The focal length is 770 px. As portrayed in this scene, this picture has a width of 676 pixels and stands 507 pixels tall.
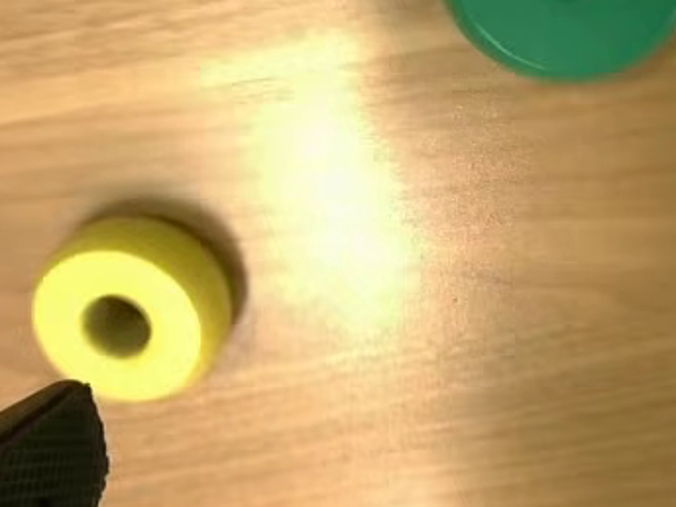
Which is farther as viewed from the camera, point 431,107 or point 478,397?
point 478,397

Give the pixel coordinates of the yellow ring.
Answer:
(120, 378)

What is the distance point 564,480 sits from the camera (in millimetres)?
226

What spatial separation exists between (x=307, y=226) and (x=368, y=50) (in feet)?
0.165

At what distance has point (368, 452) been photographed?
234 mm

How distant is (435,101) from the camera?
184mm

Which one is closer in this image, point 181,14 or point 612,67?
point 612,67

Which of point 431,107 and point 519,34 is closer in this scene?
point 519,34

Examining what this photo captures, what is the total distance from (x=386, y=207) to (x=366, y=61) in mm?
38

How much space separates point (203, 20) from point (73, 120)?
45 millimetres

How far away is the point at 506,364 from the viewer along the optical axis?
0.213m

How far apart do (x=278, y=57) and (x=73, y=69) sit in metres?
0.052

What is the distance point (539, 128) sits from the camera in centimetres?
18.2

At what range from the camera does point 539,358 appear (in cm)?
21.0

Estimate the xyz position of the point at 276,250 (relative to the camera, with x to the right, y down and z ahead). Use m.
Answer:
(-0.016, -0.001, 0.211)

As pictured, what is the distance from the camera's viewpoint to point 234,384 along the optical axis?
0.762ft

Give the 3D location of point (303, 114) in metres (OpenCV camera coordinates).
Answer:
(-0.008, -0.035, 0.193)

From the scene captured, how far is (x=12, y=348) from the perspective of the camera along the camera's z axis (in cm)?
24.1
